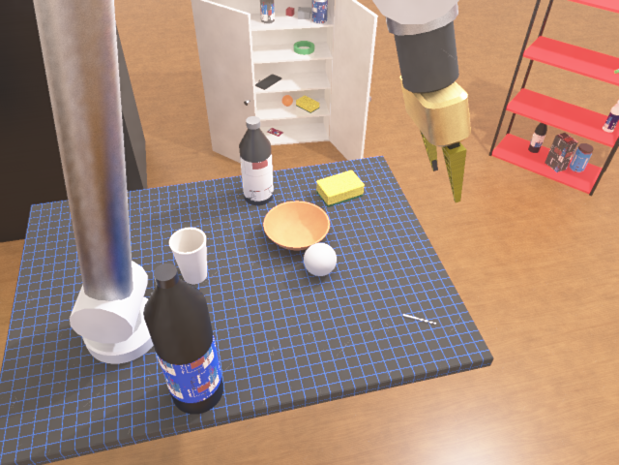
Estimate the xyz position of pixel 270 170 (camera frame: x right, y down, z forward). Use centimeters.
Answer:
(-8.8, -14.0, 119.7)

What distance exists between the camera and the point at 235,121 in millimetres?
2690

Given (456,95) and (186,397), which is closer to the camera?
(456,95)

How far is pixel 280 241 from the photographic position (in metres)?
1.158

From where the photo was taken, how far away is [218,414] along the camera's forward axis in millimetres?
888

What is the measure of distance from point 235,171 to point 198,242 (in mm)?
1801

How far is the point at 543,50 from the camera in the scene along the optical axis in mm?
2555

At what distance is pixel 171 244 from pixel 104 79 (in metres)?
0.466

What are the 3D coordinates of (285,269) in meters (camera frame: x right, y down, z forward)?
(-0.049, 0.077, 1.110)

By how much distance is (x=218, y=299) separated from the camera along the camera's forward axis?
1054mm

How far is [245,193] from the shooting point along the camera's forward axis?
4.064 feet

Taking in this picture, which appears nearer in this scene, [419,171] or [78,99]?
[78,99]

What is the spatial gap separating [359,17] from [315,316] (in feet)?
5.665

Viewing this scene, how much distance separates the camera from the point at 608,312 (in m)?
2.212

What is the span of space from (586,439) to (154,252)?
63.04 inches

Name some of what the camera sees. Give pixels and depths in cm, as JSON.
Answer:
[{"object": "bowl", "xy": [296, 225], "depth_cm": 119.7}]

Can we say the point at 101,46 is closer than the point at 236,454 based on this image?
Yes

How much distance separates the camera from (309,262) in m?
1.062
